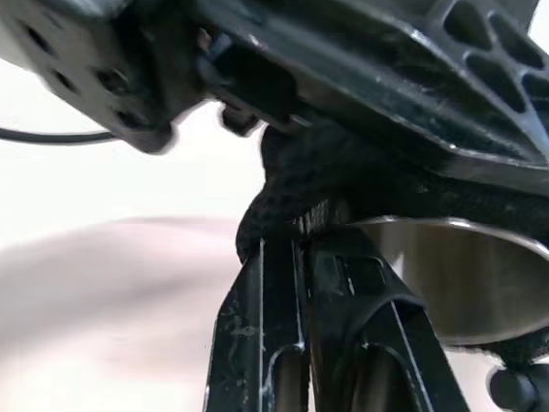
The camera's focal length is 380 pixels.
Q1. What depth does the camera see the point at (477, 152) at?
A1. 5.9 cm

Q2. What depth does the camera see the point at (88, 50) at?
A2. 6.6 cm

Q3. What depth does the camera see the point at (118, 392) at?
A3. 14.0 cm

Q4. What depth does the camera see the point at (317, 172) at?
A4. 7.4 cm

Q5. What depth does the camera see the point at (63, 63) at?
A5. 7.5 cm

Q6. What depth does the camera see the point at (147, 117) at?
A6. 7.8 cm

